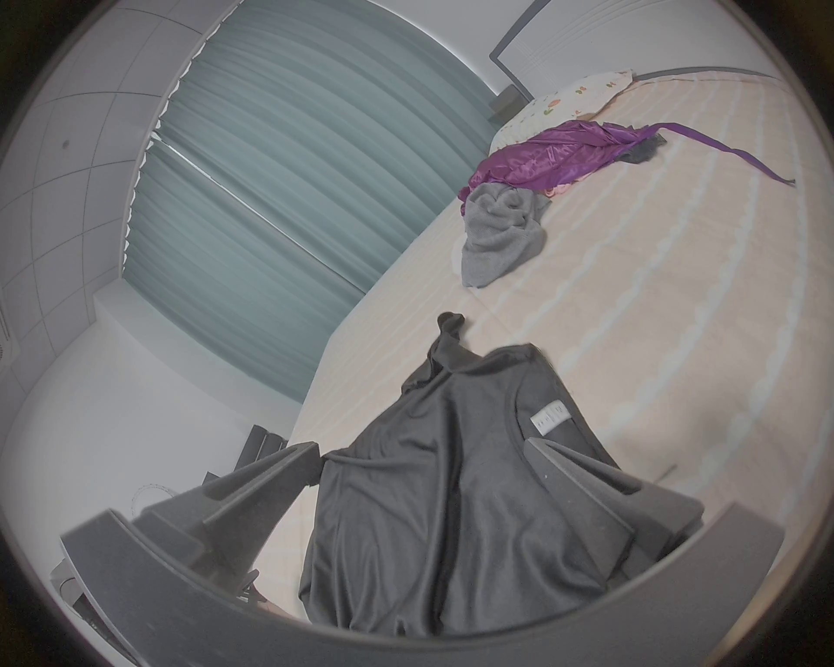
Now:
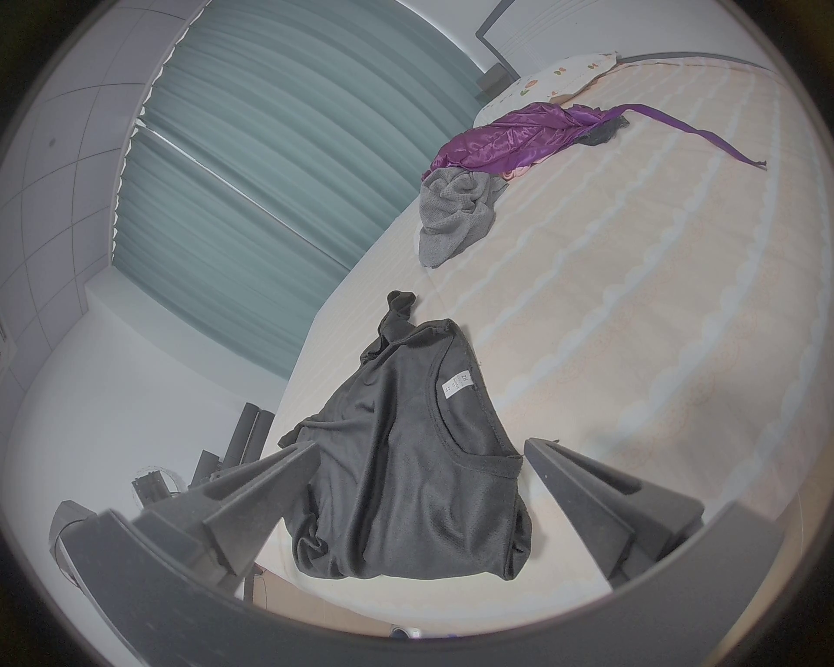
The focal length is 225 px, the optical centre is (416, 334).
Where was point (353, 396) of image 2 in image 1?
[395, 429]
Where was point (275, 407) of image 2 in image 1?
[287, 432]
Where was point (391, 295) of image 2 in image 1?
[442, 316]
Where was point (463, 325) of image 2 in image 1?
[542, 350]
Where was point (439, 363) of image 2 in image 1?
[515, 393]
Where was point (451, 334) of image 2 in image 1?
[528, 360]
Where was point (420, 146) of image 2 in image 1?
[437, 168]
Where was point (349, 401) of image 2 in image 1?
[389, 436]
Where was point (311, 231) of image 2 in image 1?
[327, 252]
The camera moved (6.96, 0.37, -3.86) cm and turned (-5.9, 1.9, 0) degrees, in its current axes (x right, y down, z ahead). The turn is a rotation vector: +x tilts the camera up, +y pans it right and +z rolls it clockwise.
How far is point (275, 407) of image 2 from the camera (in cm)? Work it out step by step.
In image 1: (287, 432)
Lens distortion: too large to triangulate
Depth by eye ≈ 215.4 cm
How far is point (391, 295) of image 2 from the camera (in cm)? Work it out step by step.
In image 1: (442, 316)
Lens distortion: small
Corrected for the turn = (442, 316) rotated by (5.9, -1.9, 0) degrees = (435, 293)
Disparity in x = 435 - 391 = 44 px
Pixels from centre = 435 - 416 = 19 px
Depth = (focal length × move right - pixels from centre × move ahead) / disparity = (225 × 6.96 - 19 × (-3.86)) / 44 = (1566 - (-73.34)) / 44 = 1639.34 / 44 = 37.3 cm
